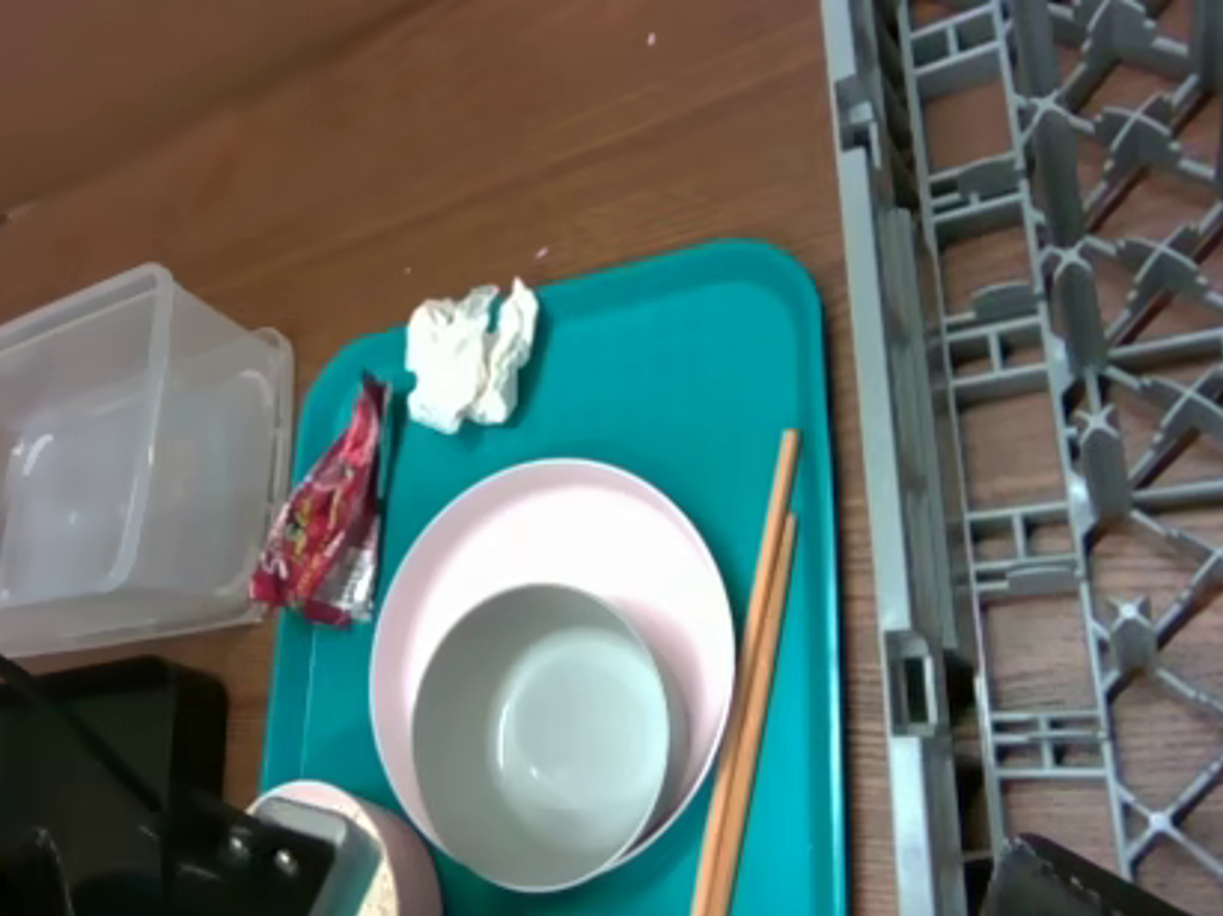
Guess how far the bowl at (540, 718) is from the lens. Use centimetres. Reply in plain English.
The bowl at (540, 718) sits 43.5 cm from the camera.
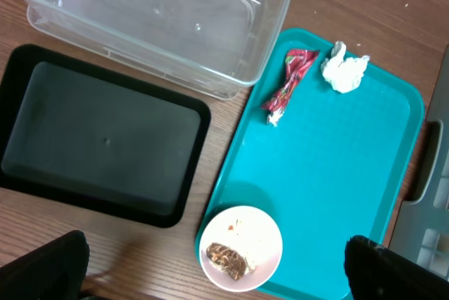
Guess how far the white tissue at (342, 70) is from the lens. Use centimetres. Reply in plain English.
The white tissue at (342, 70) sits 42.6 cm from the camera.
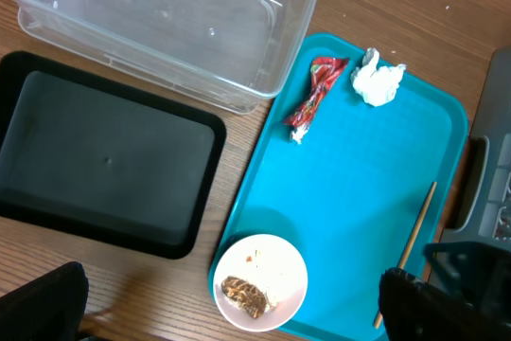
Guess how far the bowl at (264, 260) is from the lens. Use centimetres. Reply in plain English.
The bowl at (264, 260) sits 41.2 cm from the camera.
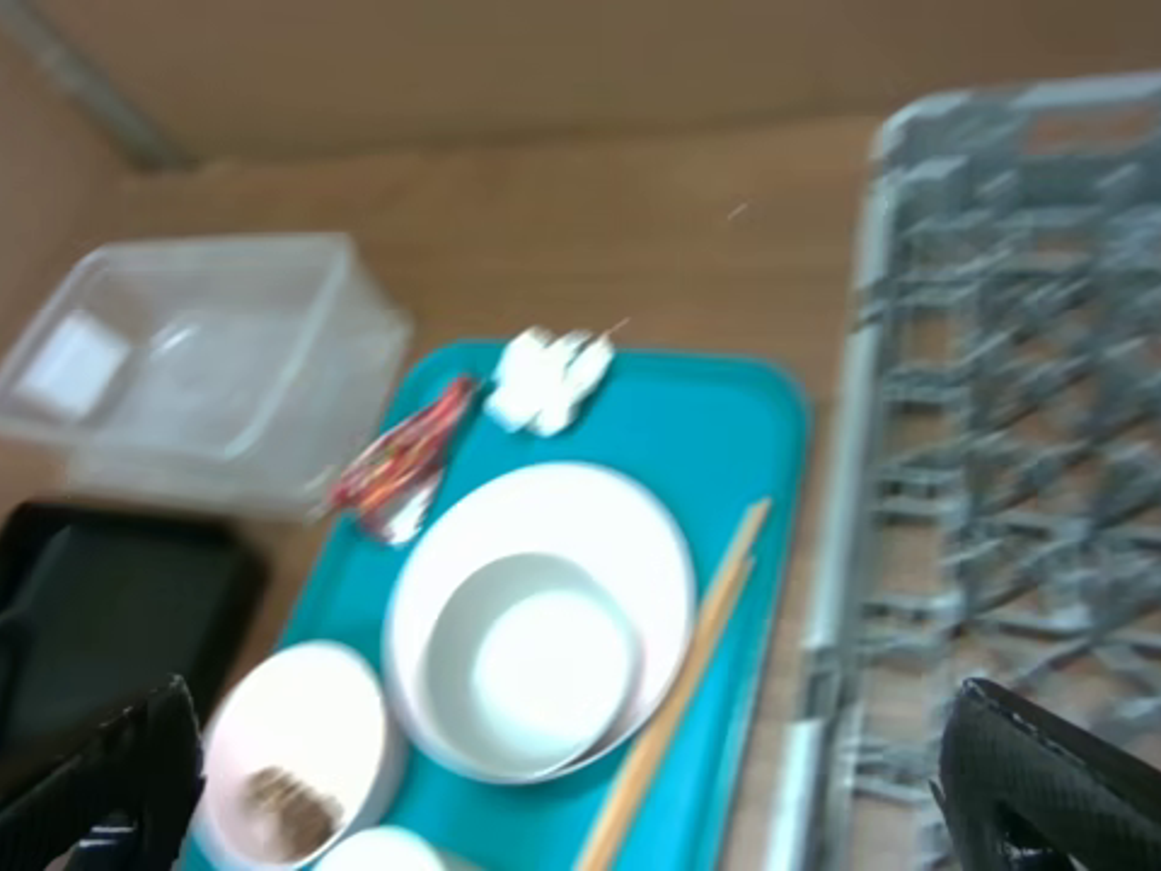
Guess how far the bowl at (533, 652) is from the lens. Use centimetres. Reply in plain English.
The bowl at (533, 652) sits 45.9 cm from the camera.
